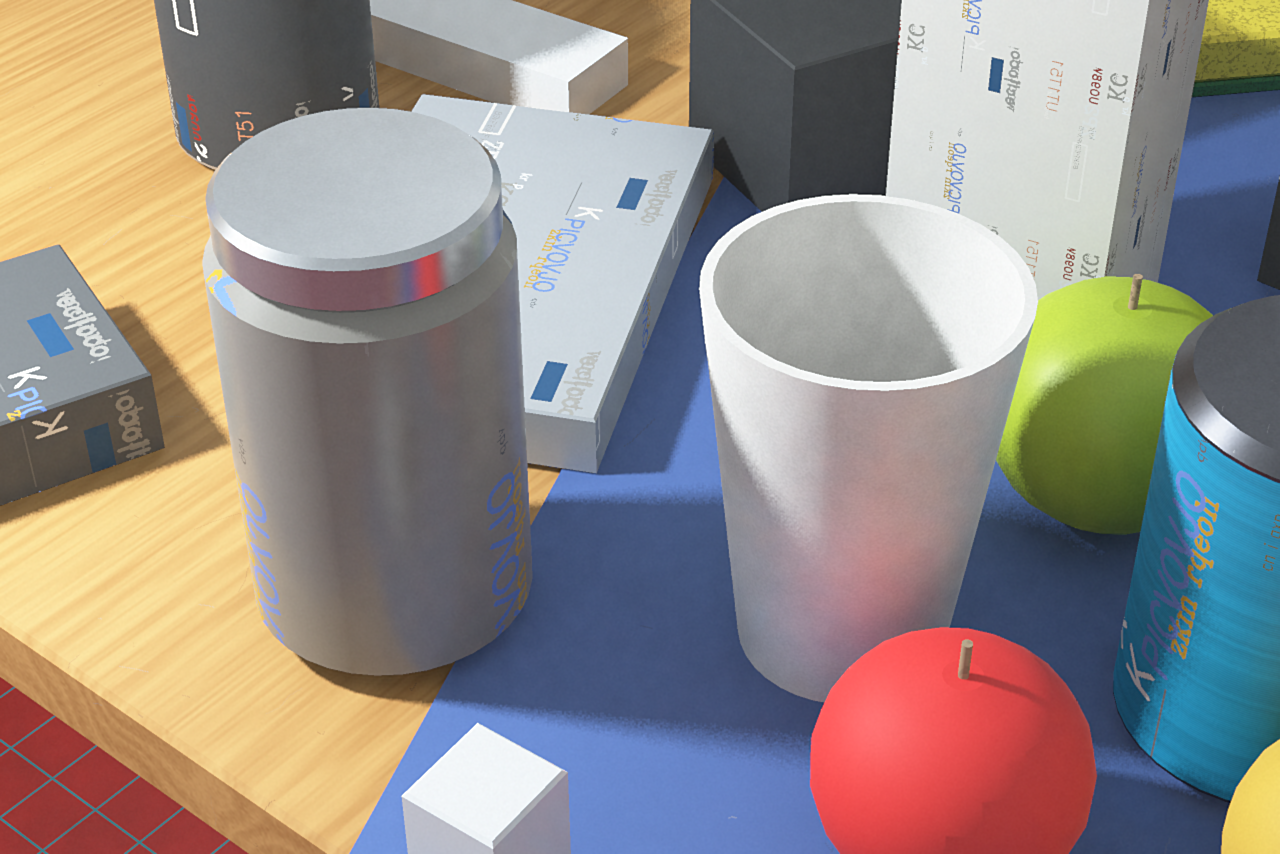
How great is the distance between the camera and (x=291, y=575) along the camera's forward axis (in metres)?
0.549

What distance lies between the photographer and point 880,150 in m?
0.729

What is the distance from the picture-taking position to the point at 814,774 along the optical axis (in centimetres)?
49.9

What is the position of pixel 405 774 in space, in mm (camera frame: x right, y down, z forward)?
(-59, 88, 544)

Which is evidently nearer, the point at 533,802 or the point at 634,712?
the point at 533,802

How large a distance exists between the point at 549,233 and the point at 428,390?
196mm

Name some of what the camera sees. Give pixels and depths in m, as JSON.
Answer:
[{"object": "cup", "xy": [849, 457], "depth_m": 0.497}, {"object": "jar", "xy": [373, 386], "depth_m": 0.502}]

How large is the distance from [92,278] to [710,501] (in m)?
0.233

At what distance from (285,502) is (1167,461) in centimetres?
21.3

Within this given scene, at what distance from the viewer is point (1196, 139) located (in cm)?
77.8

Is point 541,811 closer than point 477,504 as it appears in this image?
Yes

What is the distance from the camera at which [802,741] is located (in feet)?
1.810

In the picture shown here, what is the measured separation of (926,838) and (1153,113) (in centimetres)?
24.5

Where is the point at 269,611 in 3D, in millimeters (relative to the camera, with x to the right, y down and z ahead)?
(-98, 49, 568)

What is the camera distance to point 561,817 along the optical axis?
0.496 meters

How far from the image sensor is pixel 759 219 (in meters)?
0.534

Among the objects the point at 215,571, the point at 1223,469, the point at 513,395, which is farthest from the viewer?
the point at 215,571

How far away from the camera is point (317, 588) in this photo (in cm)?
54.6
